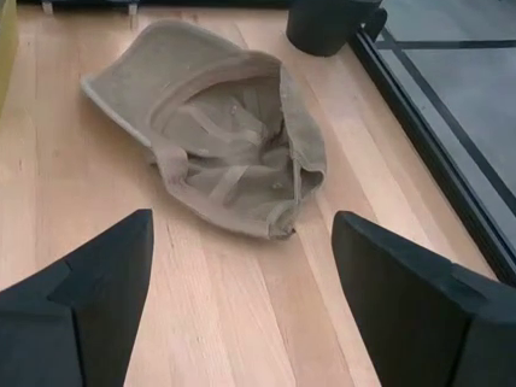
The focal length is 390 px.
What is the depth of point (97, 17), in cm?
51.5
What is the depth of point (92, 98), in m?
0.387
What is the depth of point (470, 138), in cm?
192.6
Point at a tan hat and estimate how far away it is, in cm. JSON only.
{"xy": [199, 95], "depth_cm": 44.4}
